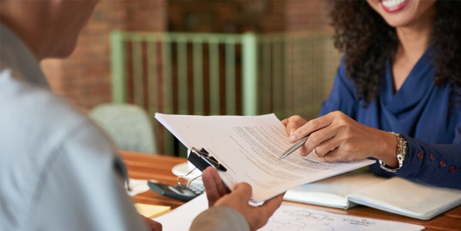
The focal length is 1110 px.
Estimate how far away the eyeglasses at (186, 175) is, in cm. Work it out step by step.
Endpoints: (177, 184), (200, 172)
Physical size ≈ 4.4 cm
Size in the image = √((200 − 177)² + (184 − 172)²) = 26 px
Depth = focal length × physical size / size in the image = 1110 × 4.4 / 26 = 187.8 cm
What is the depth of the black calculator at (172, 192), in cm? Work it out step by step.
Endpoints: (149, 188), (204, 191)
Physical size ≈ 8.8 cm
Size in the image = √((204 − 149)² + (191 − 188)²) = 55 px
Depth = focal length × physical size / size in the image = 1110 × 8.8 / 55 = 177.6 cm
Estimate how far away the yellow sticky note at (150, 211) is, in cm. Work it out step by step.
Endpoints: (134, 205), (171, 209)
Physical size ≈ 5.7 cm
Size in the image = √((171 − 134)² + (209 − 205)²) = 37 px
Depth = focal length × physical size / size in the image = 1110 × 5.7 / 37 = 171.0 cm
